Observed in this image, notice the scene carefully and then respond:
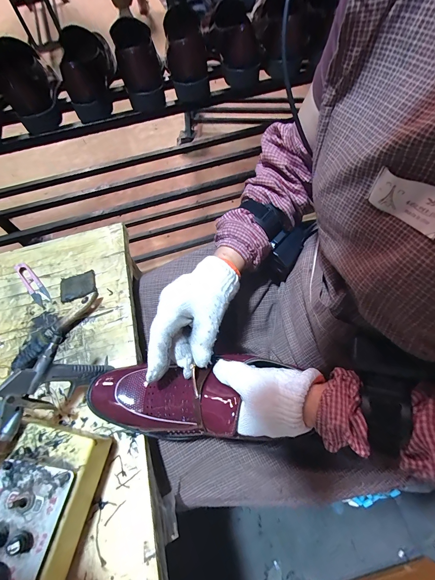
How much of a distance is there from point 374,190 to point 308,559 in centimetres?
84.3

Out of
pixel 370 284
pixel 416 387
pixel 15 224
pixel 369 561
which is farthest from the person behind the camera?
pixel 15 224

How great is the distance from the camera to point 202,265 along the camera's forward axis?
0.336 m

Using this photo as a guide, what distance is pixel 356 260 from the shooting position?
21.1cm

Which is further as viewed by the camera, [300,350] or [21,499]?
[300,350]

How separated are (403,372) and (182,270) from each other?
344 mm

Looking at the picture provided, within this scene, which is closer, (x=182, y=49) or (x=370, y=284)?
(x=370, y=284)

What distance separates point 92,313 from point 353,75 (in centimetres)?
41.8

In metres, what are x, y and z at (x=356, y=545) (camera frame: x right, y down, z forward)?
(0.331, 0.610, 0.627)

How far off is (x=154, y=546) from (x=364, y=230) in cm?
36.9

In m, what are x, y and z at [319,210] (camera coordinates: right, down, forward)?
(0.098, -0.076, 0.252)

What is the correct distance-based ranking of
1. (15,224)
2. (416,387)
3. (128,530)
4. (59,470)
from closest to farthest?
(416,387), (59,470), (128,530), (15,224)

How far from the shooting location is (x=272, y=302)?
415mm

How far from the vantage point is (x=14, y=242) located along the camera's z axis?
28.27 inches

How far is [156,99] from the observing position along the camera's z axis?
1.790 feet

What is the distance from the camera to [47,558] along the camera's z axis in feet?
0.765

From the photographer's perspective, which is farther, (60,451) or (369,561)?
(369,561)

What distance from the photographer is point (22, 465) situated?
0.824 ft

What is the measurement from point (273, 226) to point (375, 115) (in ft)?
0.566

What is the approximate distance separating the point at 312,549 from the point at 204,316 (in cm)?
73.5

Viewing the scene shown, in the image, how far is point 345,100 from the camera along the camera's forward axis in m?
0.218

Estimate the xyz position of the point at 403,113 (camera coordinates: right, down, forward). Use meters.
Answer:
(0.122, -0.116, 0.173)

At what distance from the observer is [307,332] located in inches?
12.68
